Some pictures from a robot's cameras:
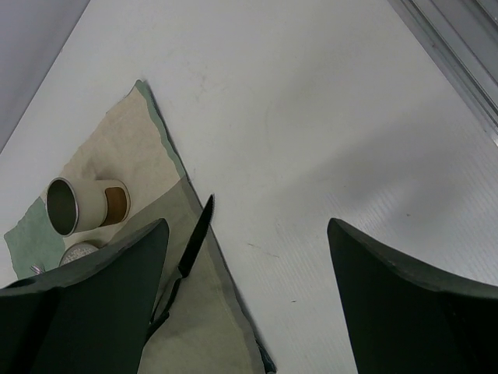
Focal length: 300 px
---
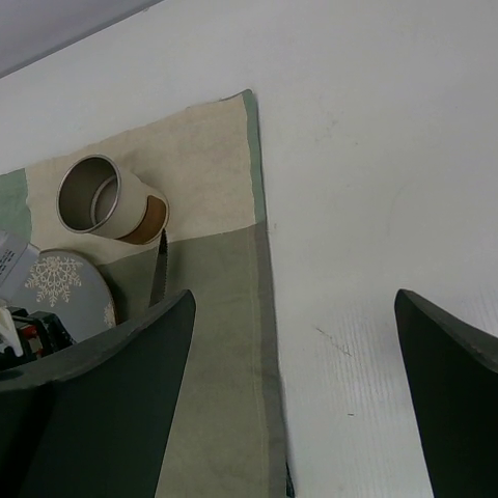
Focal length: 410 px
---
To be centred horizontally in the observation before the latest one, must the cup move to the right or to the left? right
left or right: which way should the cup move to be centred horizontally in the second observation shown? right
